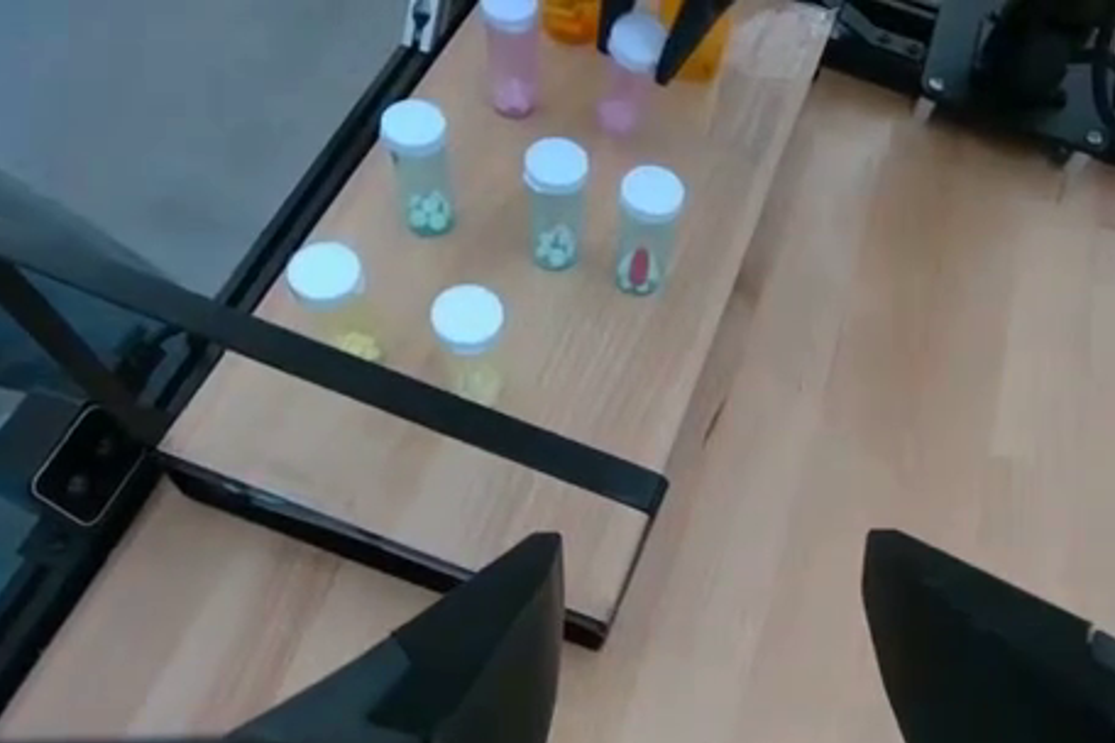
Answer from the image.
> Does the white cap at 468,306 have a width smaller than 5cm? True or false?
true
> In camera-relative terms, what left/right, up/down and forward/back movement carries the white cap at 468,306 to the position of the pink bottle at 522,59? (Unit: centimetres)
right by 0.4cm / up by 13.9cm / forward by 9.6cm
